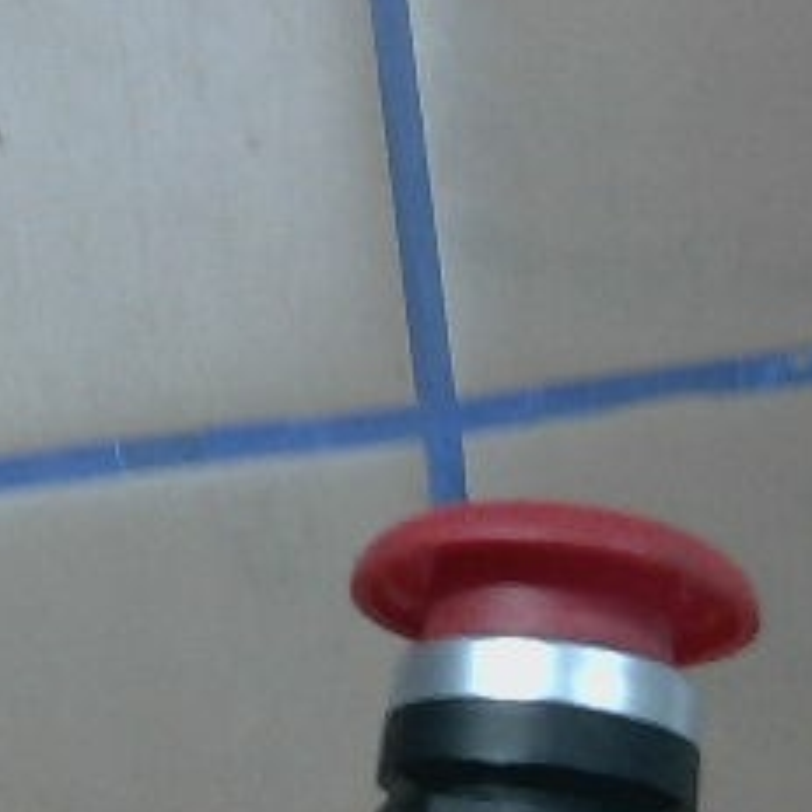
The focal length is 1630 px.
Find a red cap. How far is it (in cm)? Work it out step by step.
Position in the image: (484, 568)
Edges: (361, 558), (754, 596)
Size in pixels = √((754 - 361)² + (596 - 558)²) = 395 px
Real size ≈ 3.6 cm
Depth = focal length · real size / size in pixels = 1630 · 3.6 / 395 = 14.9 cm
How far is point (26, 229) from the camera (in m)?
0.44
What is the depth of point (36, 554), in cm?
42.8
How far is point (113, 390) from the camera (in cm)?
43.0
